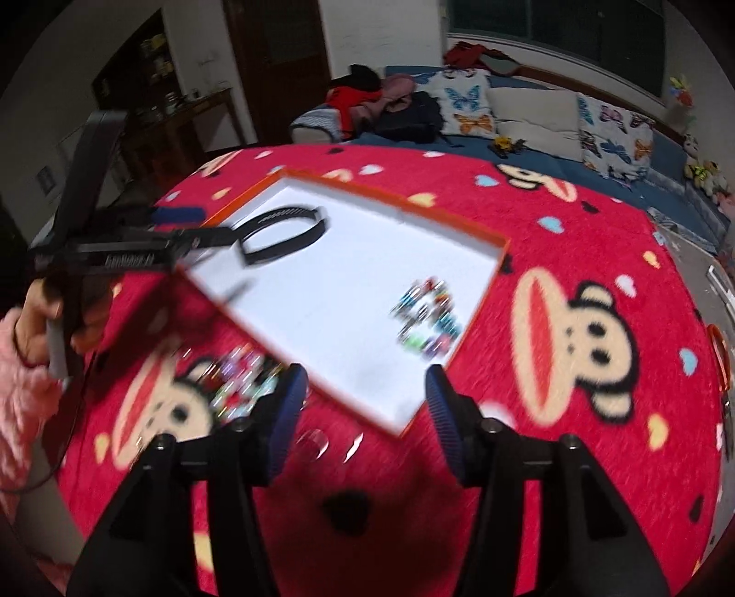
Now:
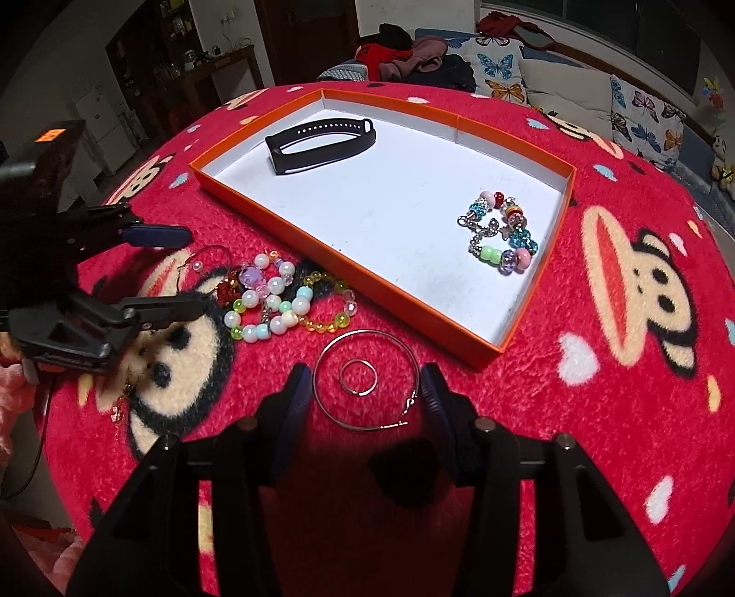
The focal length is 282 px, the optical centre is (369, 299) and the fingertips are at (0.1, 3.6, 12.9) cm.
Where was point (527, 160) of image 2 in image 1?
[464, 235]
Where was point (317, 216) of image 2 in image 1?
[277, 313]
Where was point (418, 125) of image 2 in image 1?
[368, 206]
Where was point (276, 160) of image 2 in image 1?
[242, 253]
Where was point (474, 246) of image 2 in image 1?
[401, 338]
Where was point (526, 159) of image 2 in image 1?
[463, 234]
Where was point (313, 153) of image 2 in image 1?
[272, 249]
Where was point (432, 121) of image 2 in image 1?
[379, 203]
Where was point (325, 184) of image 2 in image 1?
[283, 279]
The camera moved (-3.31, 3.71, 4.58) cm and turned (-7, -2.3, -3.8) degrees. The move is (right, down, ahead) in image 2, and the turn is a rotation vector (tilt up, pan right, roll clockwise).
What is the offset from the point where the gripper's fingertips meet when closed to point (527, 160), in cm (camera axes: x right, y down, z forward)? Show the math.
Same point in image 1: (464, 235)
Lens distortion: too large to triangulate
Depth by eye ≈ 19.7 cm
Right of the camera ≈ 13.8 cm
Down from the camera ≈ -12.2 cm
Offset = (right, down, depth) - fingertips = (13.8, -12.2, 19.7) - (0.1, 3.6, 12.9) = (13.7, -15.8, 6.8) cm
Between the fingers? no
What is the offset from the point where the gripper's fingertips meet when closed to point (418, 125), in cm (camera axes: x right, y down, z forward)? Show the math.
Same point in image 1: (368, 206)
Lens distortion: too large to triangulate
Depth by eye ≈ 24.4 cm
Right of the camera ≈ 5.0 cm
Down from the camera ≈ -17.7 cm
Offset = (right, down, depth) - fingertips = (5.0, -17.7, 24.4) - (0.1, 3.6, 12.9) = (4.9, -21.3, 11.5) cm
Between the fingers? no
